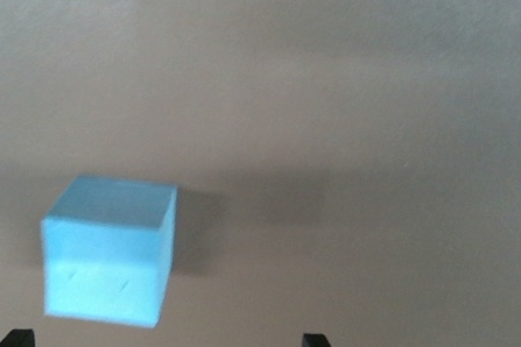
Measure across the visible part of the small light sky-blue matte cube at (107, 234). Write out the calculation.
Physical size ~ 8.0 cm
Edges: (98, 320), (114, 180)
Size in the image = sqrt((114 - 98)**2 + (320 - 180)**2) = 141 px
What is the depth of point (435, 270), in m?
0.286
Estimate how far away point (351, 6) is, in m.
0.232
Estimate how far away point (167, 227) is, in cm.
25.2
